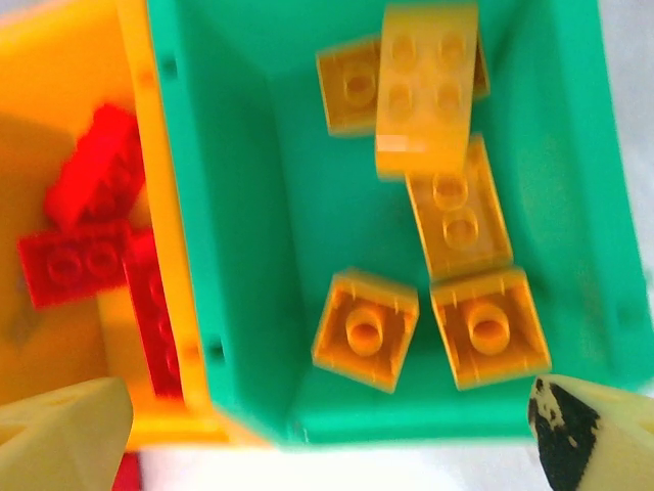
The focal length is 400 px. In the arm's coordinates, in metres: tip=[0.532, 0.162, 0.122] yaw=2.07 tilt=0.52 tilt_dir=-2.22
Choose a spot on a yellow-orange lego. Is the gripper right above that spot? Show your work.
Yellow-orange lego: pixel (369, 319)
Spot straight below the gripper: (363, 342)
Gap right in the image: about 0.003 m
Gap up in the image: about 0.009 m
Image right, in the arm's axes = (cos(yaw), sin(yaw)) = (cos(2.07), sin(2.07)) = (-0.479, 0.878)
Image up, in the arm's axes = (-sin(yaw), cos(yaw)) = (-0.878, -0.479)
Move = gap right * image right + gap up * image up = 0.003 * (-0.479, 0.878) + 0.009 * (-0.878, -0.479) = (-0.009, -0.002) m
Goal = tip + move = (0.532, 0.162) + (-0.009, -0.002) = (0.523, 0.160) m
Length of the move = sqrt((-0.009)^2 + (-0.002)^2) = 0.009 m
Lined up (within 0.02 m)? 0.009 < 0.02, so yes
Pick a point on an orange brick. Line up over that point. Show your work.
Orange brick: pixel (457, 212)
Spot straight below the gripper: (363, 342)
Gap right in the image: about 0.035 m
Gap up in the image: about 0.048 m
Image right, in the arm's axes = (cos(yaw), sin(yaw)) = (cos(2.07), sin(2.07)) = (-0.479, 0.878)
Image up, in the arm's axes = (-sin(yaw), cos(yaw)) = (-0.878, -0.479)
Move = gap right * image right + gap up * image up = 0.035 * (-0.479, 0.878) + 0.048 * (-0.878, -0.479) = (-0.059, 0.008) m
Goal = tip + move = (0.532, 0.162) + (-0.059, 0.008) = (0.473, 0.170) m
Length of the move = sqrt((-0.059)^2 + 0.008^2) = 0.060 m
Lined up to begin with (within 0.02 m)? 0.060 >= 0.02, so no
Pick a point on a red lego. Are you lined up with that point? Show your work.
Red lego: pixel (98, 184)
Spot straight below the gripper: (363, 342)
Gap right in the image: about -0.127 m
Gap up in the image: about 0.067 m
Image right, in the arm's axes = (cos(yaw), sin(yaw)) = (cos(2.07), sin(2.07)) = (-0.479, 0.878)
Image up, in the arm's axes = (-sin(yaw), cos(yaw)) = (-0.878, -0.479)
Move = gap right * image right + gap up * image up = -0.127 * (-0.479, 0.878) + 0.067 * (-0.878, -0.479) = (0.002, -0.144) m
Goal = tip + move = (0.532, 0.162) + (0.002, -0.144) = (0.534, 0.018) m
Length of the move = sqrt(0.002^2 + (-0.144)^2) = 0.144 m
Lined up (within 0.02 m)? 0.144 >= 0.02, so no
